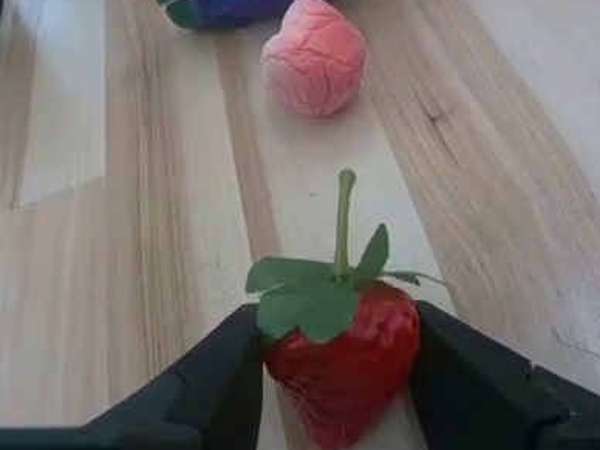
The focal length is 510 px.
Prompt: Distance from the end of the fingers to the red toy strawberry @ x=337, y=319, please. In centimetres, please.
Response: 1.7

